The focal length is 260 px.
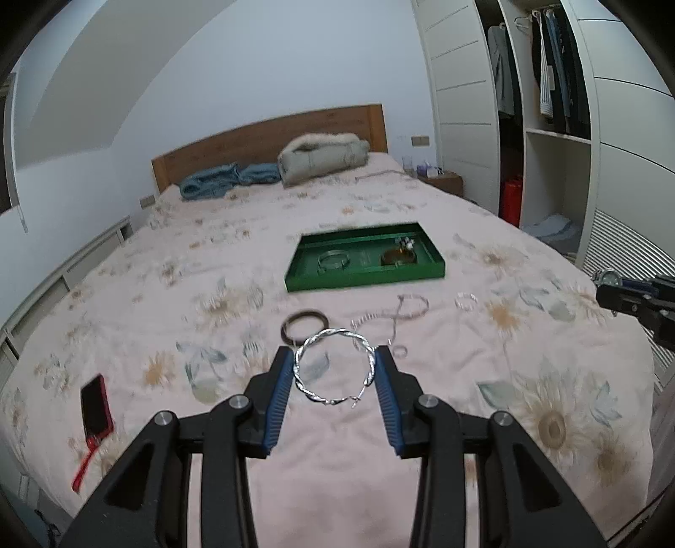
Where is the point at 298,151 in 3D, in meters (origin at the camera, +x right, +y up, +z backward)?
(-0.224, 0.827, -1.456)

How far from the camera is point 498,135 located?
1.149 m

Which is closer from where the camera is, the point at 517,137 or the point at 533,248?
the point at 533,248

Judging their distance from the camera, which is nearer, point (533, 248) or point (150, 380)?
point (150, 380)

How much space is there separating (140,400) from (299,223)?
69.2 cm

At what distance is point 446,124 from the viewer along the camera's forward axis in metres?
1.640

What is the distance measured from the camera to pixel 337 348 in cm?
35.1

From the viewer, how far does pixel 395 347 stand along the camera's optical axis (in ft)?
1.113

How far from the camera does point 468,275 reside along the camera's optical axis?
44.3cm

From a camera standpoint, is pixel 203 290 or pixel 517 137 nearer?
pixel 203 290

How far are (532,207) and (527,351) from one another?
1.455 meters

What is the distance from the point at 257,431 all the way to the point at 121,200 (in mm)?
2578

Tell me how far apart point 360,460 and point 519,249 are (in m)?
0.547

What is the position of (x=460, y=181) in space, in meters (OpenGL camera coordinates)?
(0.930, 0.753, -1.647)

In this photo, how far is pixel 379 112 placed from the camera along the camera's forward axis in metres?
1.638

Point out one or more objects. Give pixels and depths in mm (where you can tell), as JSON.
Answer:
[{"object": "beaded chain", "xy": [395, 314]}, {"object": "twisted silver bangle", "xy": [305, 350]}, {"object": "red phone", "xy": [97, 407]}, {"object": "green tray", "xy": [363, 280], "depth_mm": 463}, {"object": "open wardrobe", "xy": [544, 106]}, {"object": "dark brown bangle", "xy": [305, 325]}]

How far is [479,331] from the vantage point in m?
0.329

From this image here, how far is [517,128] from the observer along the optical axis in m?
1.057
